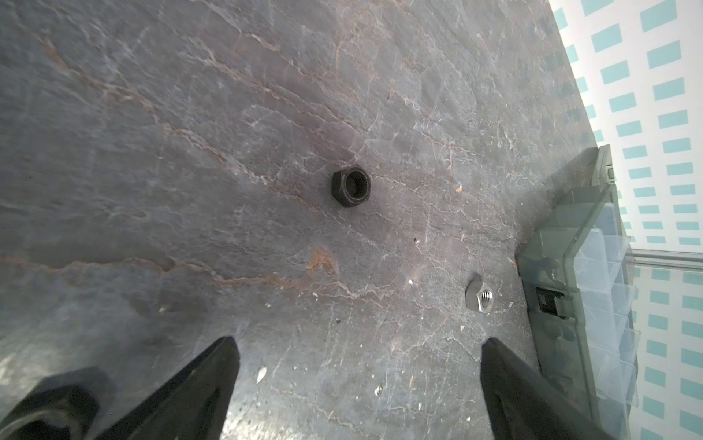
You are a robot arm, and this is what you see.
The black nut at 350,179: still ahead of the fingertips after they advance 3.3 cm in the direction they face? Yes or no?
yes

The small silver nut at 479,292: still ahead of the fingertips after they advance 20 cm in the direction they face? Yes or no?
no

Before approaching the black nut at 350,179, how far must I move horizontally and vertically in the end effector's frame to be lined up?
left 0.2 cm, up 3.9 cm

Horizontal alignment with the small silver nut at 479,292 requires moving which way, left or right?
right

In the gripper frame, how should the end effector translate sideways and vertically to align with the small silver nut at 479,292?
right 10.7 cm, down 6.3 cm

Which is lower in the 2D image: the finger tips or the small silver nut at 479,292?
the finger tips

